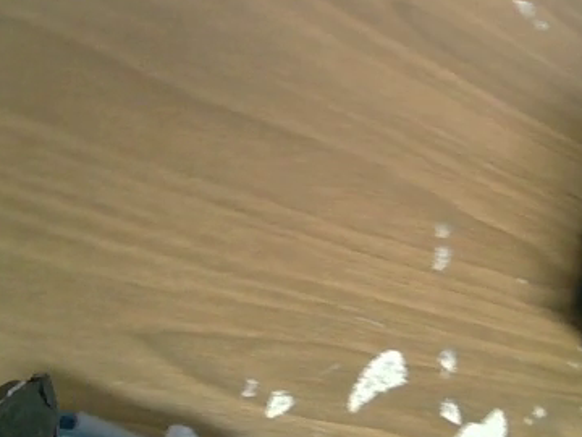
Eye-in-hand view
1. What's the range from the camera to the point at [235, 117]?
It's 212 mm away.
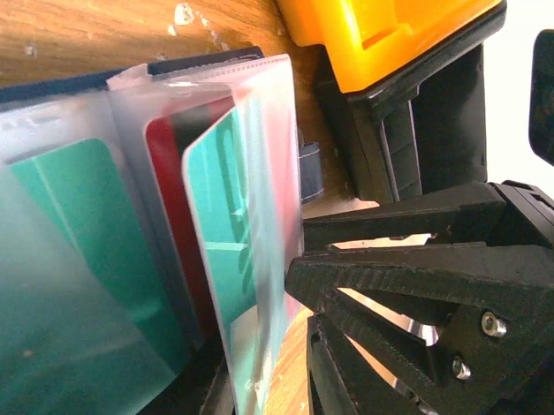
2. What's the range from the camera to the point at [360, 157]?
It's 188 mm away.
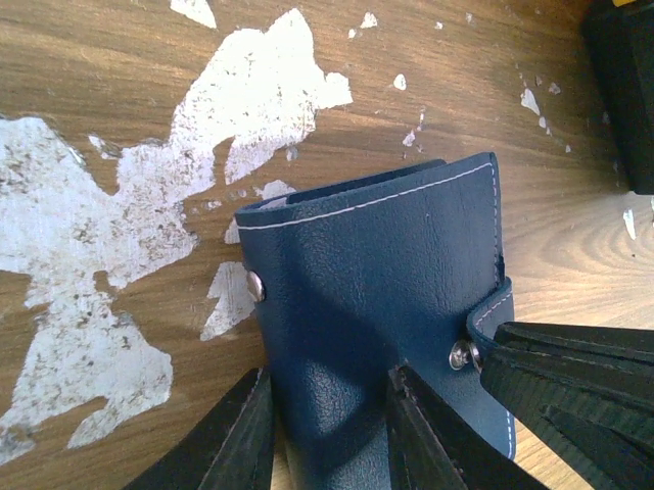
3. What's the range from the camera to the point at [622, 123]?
It's 182 mm away.
